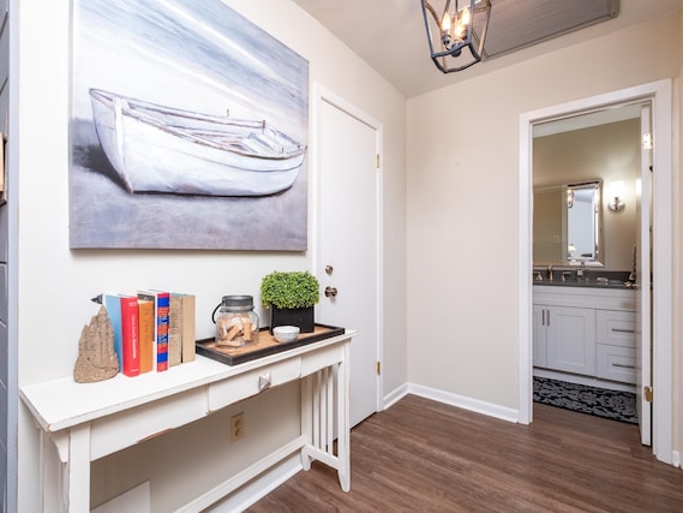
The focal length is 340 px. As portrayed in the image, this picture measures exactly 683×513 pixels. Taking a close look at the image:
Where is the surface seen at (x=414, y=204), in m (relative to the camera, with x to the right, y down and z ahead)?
(0.63, -0.45, 2.91)

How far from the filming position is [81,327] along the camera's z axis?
1039mm

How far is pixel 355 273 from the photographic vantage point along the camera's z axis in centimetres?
230

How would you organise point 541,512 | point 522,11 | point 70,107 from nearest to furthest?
point 70,107, point 541,512, point 522,11

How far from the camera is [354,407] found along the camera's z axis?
2.27 meters

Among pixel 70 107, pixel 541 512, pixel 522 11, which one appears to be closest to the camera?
pixel 70 107

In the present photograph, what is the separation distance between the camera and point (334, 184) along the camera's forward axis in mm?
2111

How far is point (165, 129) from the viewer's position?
1.22 m

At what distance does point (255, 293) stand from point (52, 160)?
907 mm

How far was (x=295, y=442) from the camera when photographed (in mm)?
1780

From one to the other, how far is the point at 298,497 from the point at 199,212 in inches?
55.3

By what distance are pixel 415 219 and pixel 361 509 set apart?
2.09 meters

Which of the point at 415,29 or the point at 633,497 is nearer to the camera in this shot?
the point at 633,497

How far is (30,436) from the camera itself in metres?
0.93

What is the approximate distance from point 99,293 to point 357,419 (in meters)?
1.81

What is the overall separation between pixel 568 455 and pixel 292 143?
93.4 inches

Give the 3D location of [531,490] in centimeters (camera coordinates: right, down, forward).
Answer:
(94, 116, 169)

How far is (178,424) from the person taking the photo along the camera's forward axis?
3.11ft

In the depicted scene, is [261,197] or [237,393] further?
[261,197]

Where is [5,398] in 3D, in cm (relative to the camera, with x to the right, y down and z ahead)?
(-98, 41, 95)

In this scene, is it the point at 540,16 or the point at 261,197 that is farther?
the point at 540,16

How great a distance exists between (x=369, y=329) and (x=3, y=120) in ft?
6.91

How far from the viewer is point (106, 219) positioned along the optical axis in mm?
1070
